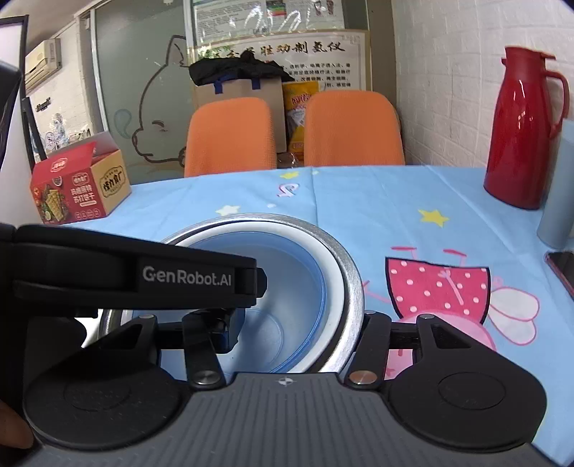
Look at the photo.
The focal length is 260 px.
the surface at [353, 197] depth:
41.8 cm.
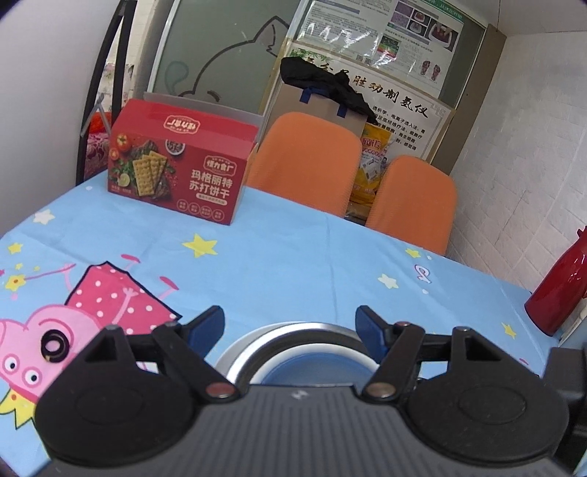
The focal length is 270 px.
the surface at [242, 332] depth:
26.3 cm.
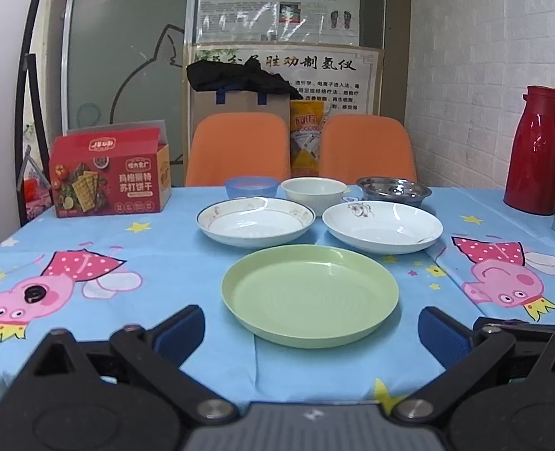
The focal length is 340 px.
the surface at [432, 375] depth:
24.0 cm.
